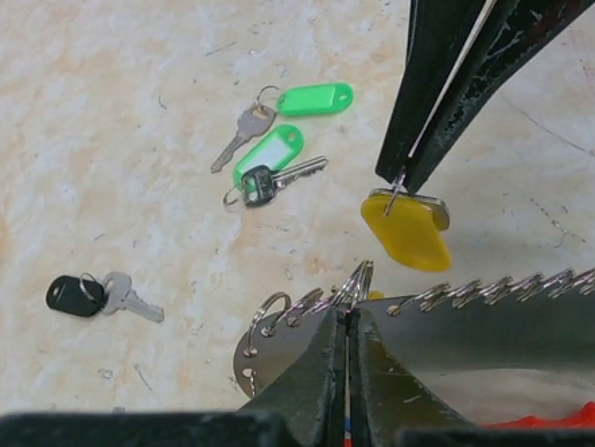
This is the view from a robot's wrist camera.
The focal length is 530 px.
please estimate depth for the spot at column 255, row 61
Roughly 36.1 cm

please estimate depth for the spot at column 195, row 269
Roughly 30.1 cm

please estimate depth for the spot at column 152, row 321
Roughly 29.7 cm

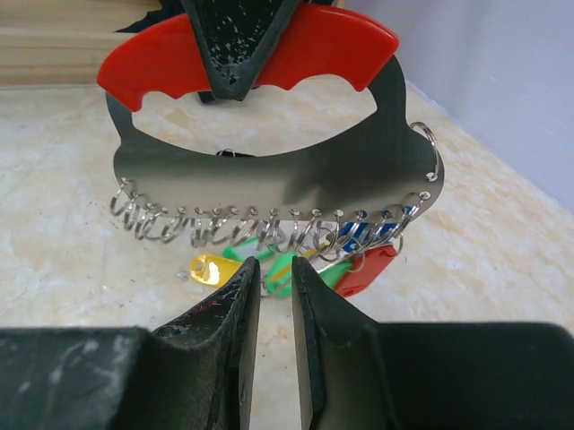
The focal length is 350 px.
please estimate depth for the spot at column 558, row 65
Roughly 48.5 cm

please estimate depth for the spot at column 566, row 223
Roughly 48.1 cm

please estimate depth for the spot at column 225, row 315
Roughly 8.5 cm

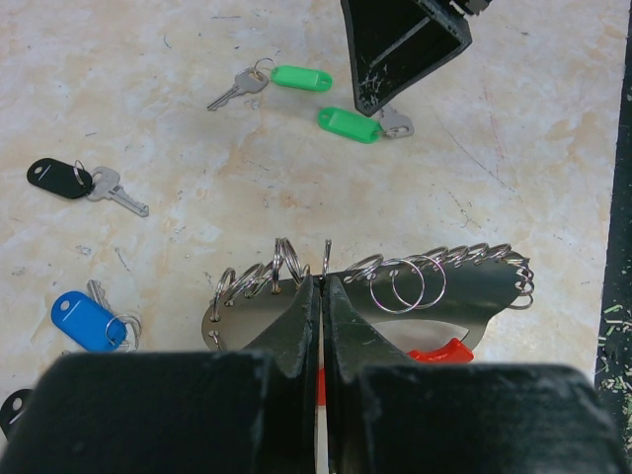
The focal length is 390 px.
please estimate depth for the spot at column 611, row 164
Roughly 28.0 cm

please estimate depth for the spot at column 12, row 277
Roughly 23.0 cm

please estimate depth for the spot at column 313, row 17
Roughly 33.4 cm

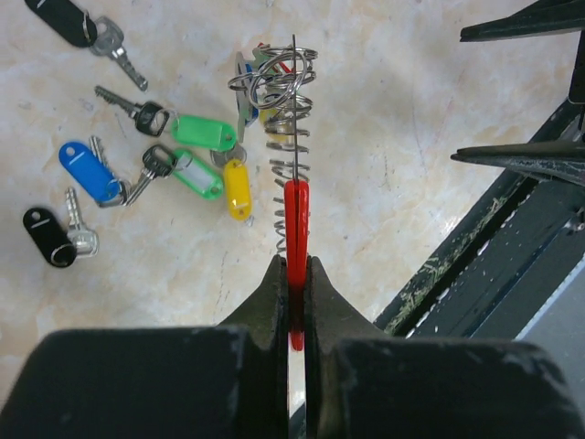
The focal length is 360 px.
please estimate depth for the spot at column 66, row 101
Roughly 24.9 cm

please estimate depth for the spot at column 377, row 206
Roughly 33.1 cm

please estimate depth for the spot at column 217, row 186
Roughly 28.5 cm

